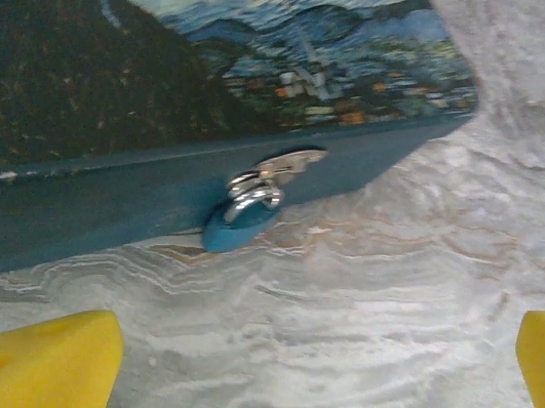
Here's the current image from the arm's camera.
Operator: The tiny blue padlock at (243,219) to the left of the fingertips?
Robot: Yes
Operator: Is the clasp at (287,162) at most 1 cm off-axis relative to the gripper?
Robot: No
